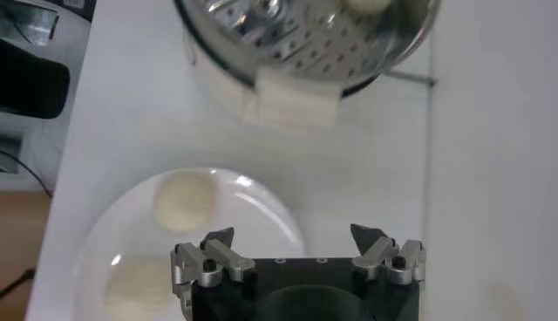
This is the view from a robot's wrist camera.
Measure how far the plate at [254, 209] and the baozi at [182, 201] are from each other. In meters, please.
0.104 meters.
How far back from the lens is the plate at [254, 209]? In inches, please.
17.1 inches.
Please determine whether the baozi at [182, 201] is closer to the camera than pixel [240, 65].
No.
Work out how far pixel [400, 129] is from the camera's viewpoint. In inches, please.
20.7 inches.
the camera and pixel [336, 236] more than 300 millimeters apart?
Yes.
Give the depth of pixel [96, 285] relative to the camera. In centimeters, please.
37.0 centimeters.
